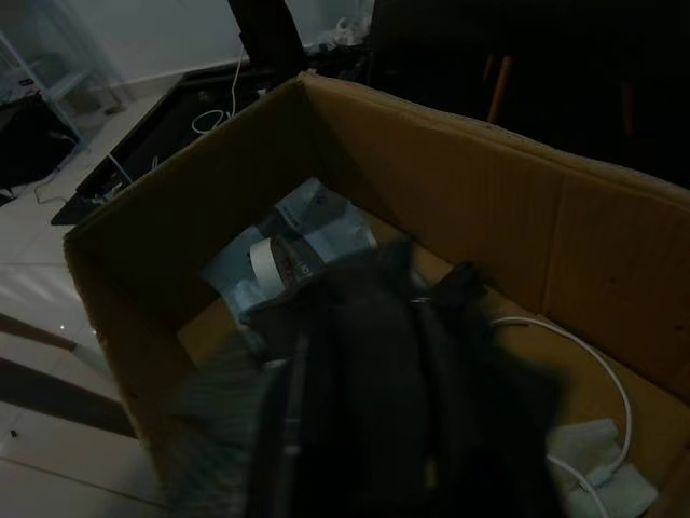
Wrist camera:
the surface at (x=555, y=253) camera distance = 29.5 cm
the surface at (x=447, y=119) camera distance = 30.7 cm
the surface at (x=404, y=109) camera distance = 33.4 cm
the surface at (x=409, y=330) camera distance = 8.6 cm
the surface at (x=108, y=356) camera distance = 27.6 cm
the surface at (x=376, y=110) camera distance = 36.0 cm
